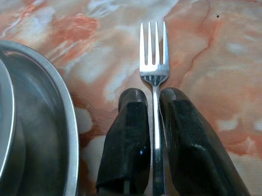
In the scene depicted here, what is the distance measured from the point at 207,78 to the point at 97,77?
84 millimetres

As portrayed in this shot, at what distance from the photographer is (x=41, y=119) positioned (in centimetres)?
11.7

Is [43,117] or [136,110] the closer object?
[136,110]

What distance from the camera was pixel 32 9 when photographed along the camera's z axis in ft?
0.660

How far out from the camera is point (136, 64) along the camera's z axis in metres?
0.136

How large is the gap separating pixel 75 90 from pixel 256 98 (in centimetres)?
13.0

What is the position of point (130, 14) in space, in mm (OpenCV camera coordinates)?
(1, -85, 172)

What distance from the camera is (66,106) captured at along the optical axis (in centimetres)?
8.7

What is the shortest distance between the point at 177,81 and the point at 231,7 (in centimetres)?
10.4

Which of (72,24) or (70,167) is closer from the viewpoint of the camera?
(70,167)

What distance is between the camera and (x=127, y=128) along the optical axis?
63mm

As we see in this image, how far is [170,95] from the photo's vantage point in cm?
8.7

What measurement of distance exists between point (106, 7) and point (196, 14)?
0.096 meters

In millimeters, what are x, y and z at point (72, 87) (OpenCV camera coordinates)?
(-46, -6, 134)

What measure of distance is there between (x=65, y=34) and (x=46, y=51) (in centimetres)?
2.5

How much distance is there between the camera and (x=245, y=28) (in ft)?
0.468

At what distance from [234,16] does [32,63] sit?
6.93 inches

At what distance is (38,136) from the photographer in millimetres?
109

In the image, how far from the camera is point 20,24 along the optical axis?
189 mm

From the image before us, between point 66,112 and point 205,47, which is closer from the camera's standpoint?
point 66,112

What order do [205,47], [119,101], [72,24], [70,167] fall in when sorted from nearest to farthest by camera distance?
[70,167], [119,101], [205,47], [72,24]

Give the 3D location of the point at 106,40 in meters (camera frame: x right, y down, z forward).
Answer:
(-0.021, -0.051, 0.155)

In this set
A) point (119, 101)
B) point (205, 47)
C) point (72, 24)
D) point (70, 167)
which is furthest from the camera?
point (72, 24)
